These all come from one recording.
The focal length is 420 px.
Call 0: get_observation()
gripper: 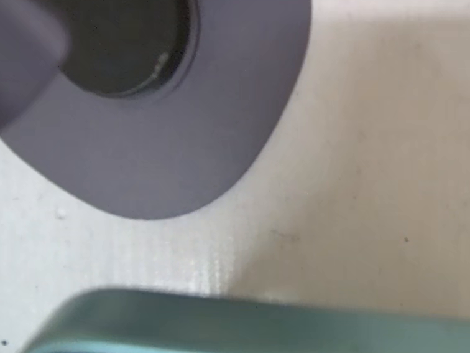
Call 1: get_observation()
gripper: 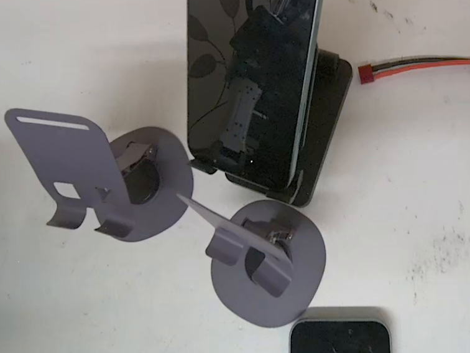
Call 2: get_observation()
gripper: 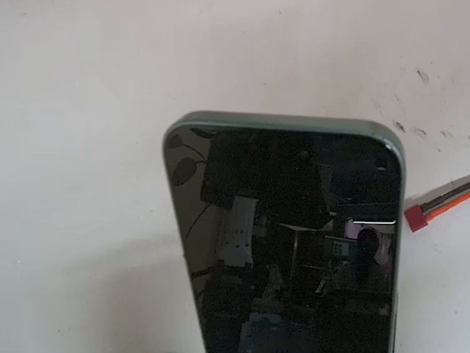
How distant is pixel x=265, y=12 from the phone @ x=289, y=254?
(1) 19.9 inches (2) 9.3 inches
(2) 9.3 inches
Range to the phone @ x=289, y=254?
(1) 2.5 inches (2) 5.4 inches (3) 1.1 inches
(2) 5.4 inches
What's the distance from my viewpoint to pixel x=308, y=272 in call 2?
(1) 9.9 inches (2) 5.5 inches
(2) 5.5 inches
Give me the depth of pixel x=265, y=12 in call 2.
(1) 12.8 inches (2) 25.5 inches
(1) 12.8 inches
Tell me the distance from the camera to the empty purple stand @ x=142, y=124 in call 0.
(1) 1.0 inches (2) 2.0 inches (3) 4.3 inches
(3) 4.3 inches
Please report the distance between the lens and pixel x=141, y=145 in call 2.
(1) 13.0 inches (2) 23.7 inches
(1) 13.0 inches
